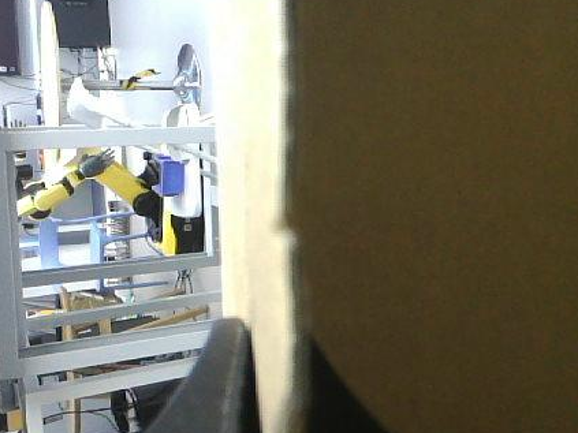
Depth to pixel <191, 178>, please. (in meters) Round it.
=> 2.65 m
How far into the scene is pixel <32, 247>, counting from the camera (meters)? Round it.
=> 3.59 m
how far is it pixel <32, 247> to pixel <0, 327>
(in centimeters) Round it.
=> 224 cm
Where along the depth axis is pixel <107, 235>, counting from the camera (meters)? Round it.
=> 3.73 m
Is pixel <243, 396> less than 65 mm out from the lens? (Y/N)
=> N
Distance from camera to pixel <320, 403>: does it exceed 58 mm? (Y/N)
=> Y
